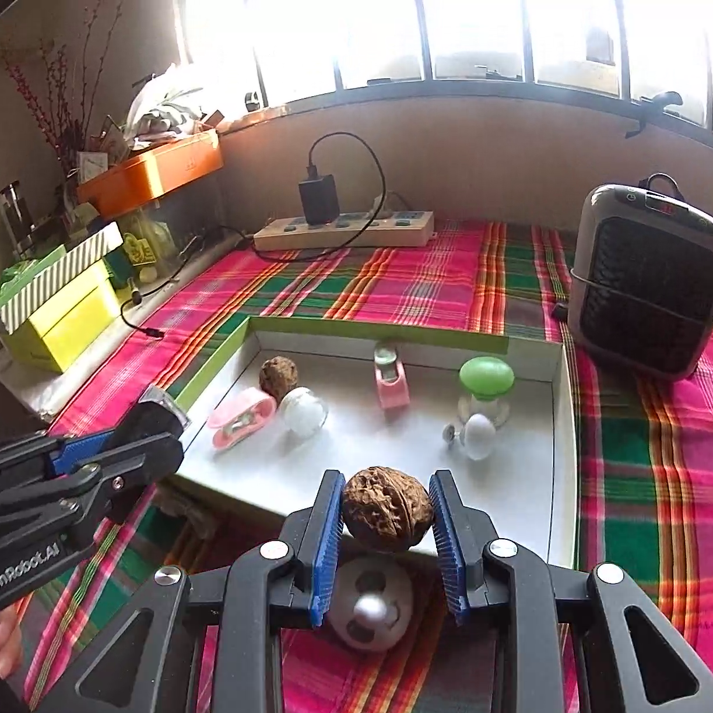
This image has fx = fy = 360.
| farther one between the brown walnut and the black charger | the black charger |
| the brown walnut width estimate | 0.030 meters |
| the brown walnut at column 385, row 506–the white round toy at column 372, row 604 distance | 0.059 meters |
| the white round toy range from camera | 0.130 meters |
